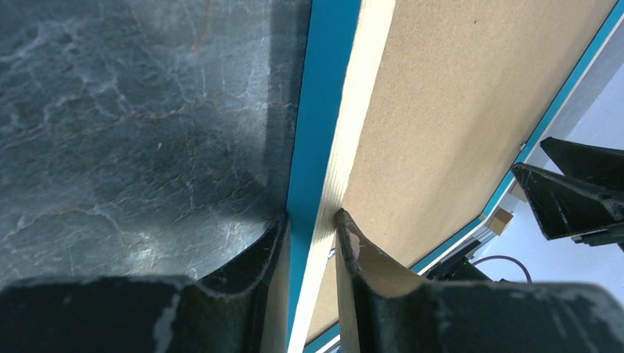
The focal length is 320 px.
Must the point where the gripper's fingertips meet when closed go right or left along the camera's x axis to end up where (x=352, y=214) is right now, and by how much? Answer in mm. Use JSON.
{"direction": "right", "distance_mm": 23}

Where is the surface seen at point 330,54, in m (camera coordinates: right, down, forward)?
(0.004, -0.040, 0.103)

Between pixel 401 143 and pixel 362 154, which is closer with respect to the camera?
pixel 362 154

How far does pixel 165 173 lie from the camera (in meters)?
0.10

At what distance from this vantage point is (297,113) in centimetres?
11.9

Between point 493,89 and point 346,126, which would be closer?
point 346,126

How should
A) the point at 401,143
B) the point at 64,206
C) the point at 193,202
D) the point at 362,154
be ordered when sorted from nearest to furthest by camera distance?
1. the point at 64,206
2. the point at 193,202
3. the point at 362,154
4. the point at 401,143

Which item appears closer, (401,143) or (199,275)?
(199,275)

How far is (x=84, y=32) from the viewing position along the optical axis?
6.6 cm

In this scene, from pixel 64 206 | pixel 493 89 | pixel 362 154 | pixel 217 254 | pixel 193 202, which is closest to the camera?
pixel 64 206

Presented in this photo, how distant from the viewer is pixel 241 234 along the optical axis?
0.450ft

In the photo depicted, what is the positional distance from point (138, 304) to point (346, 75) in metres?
0.09

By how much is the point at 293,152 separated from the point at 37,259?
86 millimetres

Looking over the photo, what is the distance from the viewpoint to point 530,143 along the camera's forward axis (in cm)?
40.0

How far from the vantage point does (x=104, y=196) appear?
8.9cm

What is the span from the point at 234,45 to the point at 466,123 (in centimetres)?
19.6

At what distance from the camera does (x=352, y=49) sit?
9.9cm

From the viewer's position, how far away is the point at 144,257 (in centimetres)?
11.0

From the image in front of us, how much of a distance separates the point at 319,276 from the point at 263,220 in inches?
1.89

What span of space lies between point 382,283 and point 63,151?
0.08m

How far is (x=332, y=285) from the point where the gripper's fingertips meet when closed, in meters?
0.09

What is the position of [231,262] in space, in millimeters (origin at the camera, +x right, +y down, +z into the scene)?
(-23, 23, 87)

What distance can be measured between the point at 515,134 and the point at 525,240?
525mm

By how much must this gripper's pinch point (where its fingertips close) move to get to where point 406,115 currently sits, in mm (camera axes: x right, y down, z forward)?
(49, -51, 18)

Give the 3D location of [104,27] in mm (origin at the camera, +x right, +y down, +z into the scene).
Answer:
(-46, -32, 68)

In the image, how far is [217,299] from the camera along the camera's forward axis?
41 millimetres

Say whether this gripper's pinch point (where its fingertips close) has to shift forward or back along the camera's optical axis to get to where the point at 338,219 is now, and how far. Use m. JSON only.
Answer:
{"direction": "back", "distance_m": 0.019}
